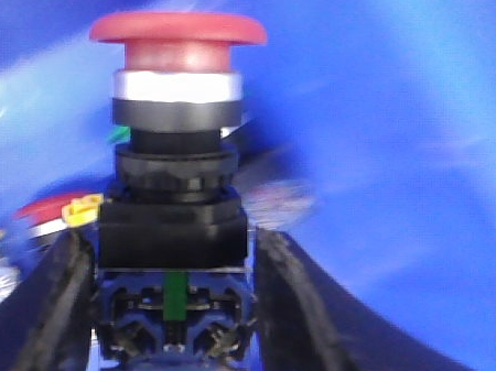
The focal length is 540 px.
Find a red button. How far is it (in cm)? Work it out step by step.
Position in the image: (163, 41)
Opposite edges: (110, 42), (265, 42)
Size in pixels = 265 - 110 = 155 px
Actual size ≈ 3.2 cm
Distance from the camera = focal length × actual size / size in pixels = 540 × 3.2 / 155 = 11.1 cm
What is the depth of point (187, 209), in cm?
10.8
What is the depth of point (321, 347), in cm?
7.7
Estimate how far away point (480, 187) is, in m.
0.174
